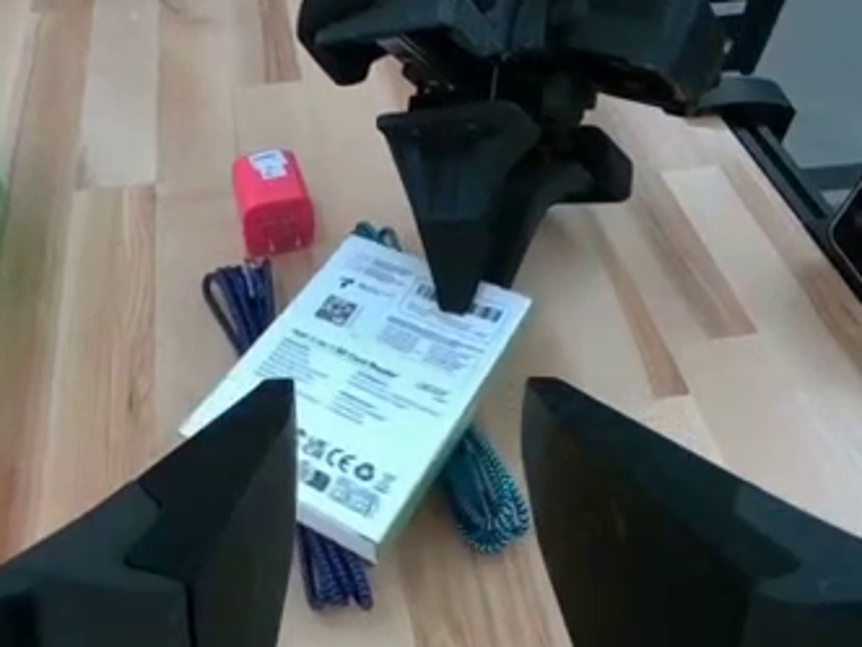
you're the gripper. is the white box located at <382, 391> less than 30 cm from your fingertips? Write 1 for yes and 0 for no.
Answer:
1
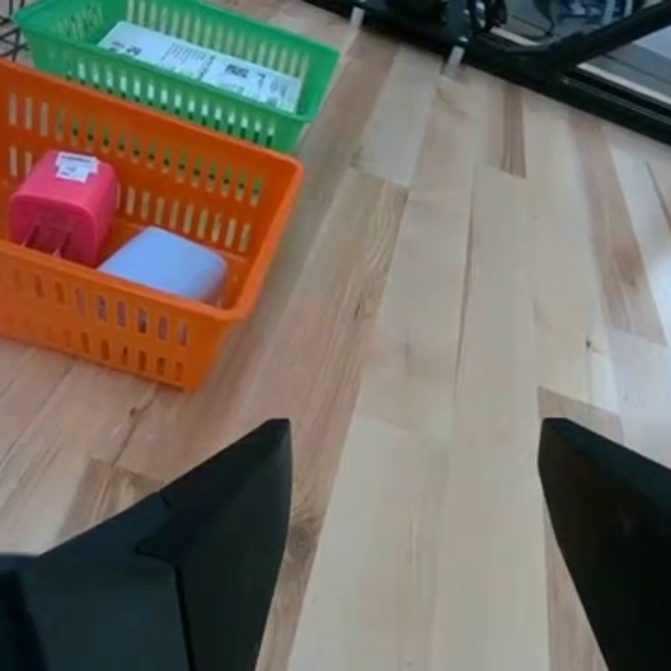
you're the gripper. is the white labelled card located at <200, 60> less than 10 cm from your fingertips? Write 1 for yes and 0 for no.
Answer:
0
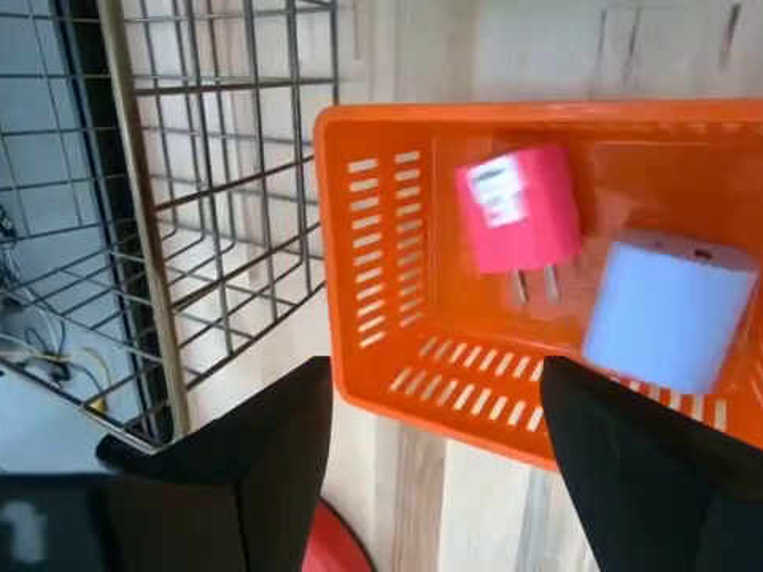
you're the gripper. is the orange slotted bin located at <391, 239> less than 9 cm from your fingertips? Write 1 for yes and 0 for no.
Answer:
0
